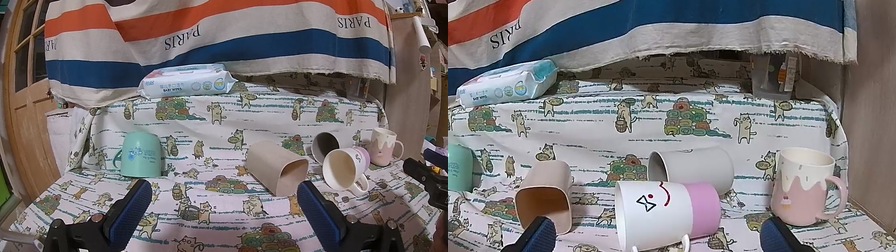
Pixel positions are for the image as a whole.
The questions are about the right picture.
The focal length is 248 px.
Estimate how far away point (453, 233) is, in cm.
24.2
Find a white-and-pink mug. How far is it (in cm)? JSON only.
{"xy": [664, 213], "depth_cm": 23.6}
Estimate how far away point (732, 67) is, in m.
0.522
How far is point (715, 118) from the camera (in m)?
0.395
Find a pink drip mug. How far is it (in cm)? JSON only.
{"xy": [805, 190], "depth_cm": 26.9}
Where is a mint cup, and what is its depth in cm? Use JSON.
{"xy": [454, 171], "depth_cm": 35.1}
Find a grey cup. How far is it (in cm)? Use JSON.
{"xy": [690, 171], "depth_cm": 32.7}
